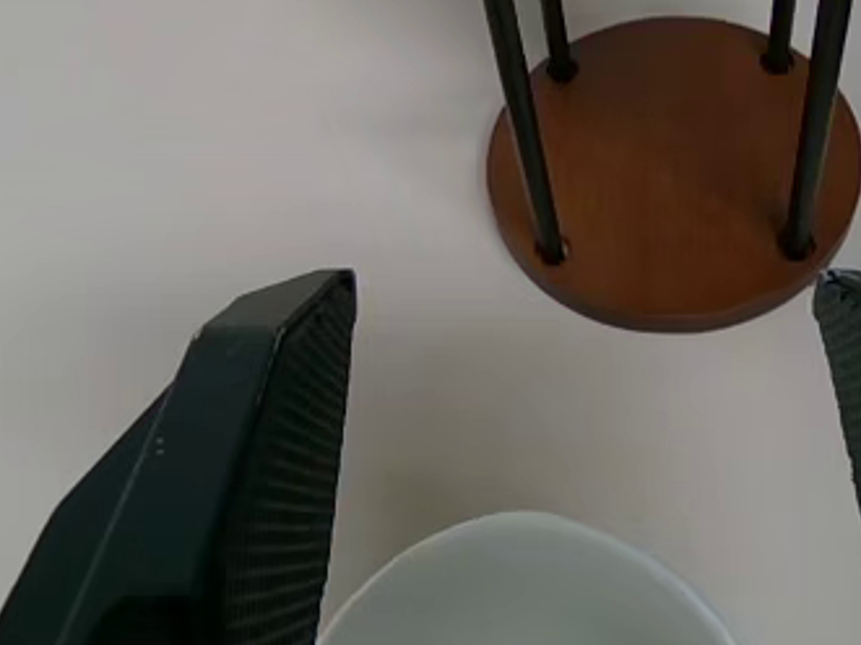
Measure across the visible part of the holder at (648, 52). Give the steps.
Actual size ≈ 7.0 cm
Edge pixels: (494, 57), (843, 47)
Apparent size = √((843 - 494)² + (57 - 47)²) = 349 px
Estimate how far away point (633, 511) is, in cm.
24.6
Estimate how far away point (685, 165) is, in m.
0.287
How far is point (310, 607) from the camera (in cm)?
8.1
